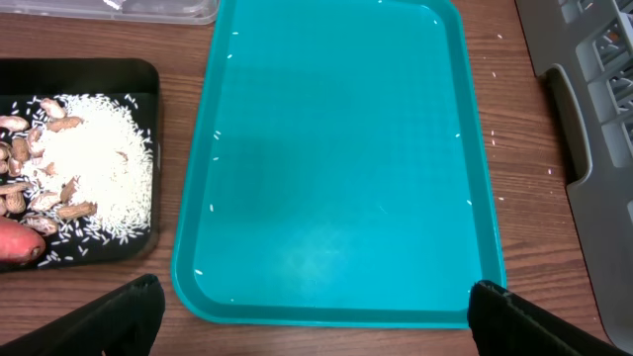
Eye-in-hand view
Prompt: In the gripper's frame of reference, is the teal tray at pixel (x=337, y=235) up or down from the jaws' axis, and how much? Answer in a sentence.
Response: Move 11.1 cm down.

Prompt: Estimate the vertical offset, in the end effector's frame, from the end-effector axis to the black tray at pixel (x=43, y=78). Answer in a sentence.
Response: Go 2.5 cm up.

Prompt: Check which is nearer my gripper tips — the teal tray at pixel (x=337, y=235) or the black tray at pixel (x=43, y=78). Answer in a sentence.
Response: That would be the teal tray.

